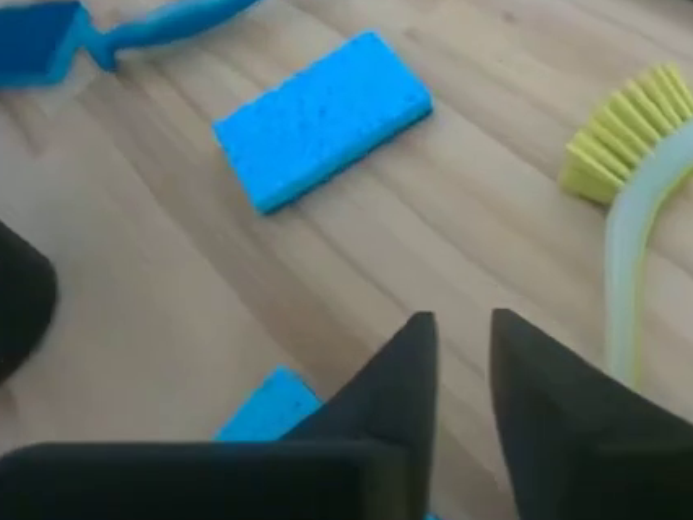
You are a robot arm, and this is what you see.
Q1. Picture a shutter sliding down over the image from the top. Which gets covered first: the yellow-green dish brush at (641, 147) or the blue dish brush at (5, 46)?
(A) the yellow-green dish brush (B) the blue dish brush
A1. B

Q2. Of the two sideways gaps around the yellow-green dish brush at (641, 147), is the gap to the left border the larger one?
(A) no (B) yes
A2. B

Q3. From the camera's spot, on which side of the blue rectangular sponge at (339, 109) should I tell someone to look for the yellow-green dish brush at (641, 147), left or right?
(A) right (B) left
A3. A

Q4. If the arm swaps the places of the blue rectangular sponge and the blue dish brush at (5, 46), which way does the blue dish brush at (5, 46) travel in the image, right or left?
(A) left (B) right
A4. B

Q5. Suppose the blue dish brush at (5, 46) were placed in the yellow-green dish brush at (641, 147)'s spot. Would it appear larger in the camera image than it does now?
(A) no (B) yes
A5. B

